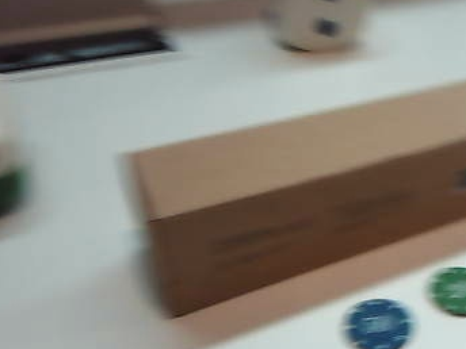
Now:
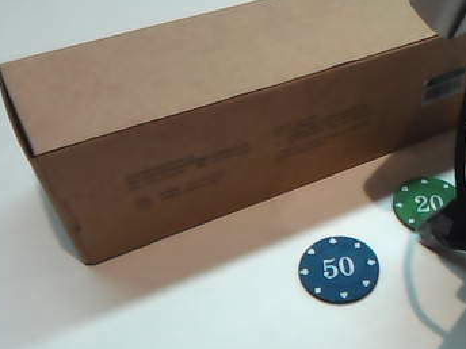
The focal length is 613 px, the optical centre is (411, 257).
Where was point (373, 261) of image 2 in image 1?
[406, 320]
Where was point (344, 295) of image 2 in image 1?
[380, 347]
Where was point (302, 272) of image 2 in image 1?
[346, 327]
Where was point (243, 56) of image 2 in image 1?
[314, 151]
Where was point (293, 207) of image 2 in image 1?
[343, 273]
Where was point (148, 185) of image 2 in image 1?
[232, 249]
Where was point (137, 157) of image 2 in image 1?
[228, 225]
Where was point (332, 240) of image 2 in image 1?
[372, 301]
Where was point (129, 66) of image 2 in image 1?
[226, 156]
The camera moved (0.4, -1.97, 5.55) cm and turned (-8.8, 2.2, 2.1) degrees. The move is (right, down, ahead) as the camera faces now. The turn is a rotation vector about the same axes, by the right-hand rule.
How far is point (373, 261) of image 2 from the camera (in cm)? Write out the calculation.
Match in image 1: (406, 320)
Lens distortion: small
Corrected for the turn = (406, 320) rotated by (8.8, -2.2, -2.1) degrees = (383, 226)
Parallax in y = 226 - 261 = -35 px
Pixels from centre = 226 - 257 = -31 px
Depth = (focal length * move down - pixels from centre * move ahead) / parallax = (613 * (-1.97) - (-31) * 5.55) / (-35) = (-1207.61 - (-172.05)) / (-35) = -1035.56 / (-35) = 29.6 cm
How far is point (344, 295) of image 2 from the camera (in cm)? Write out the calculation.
Match in image 1: (380, 347)
Lens distortion: small
Corrected for the turn = (380, 347) rotated by (8.8, -2.2, -2.1) degrees = (358, 254)
Parallax in y = 254 - 295 = -41 px
Pixels from centre = 254 - 257 = -3 px
Depth = (focal length * move down - pixels from centre * move ahead) / parallax = (613 * (-1.97) - (-3) * 5.55) / (-41) = (-1207.61 - (-16.65)) / (-41) = -1190.96 / (-41) = 29.0 cm
